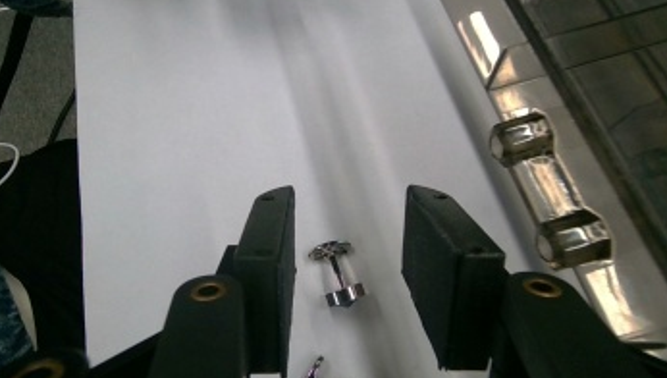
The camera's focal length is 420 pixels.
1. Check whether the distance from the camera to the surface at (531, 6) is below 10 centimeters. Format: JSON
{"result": false}
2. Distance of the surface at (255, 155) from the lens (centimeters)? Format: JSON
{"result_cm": 18.7}
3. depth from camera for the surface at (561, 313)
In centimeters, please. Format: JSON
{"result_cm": 6.3}
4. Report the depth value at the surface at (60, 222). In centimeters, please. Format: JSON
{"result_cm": 26.8}
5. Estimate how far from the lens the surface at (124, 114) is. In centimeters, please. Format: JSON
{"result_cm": 19.3}
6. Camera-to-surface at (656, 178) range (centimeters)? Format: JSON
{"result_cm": 16.7}
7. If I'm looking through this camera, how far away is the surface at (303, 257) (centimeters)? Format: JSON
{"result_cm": 17.0}
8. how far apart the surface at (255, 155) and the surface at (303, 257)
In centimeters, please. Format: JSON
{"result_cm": 5.1}
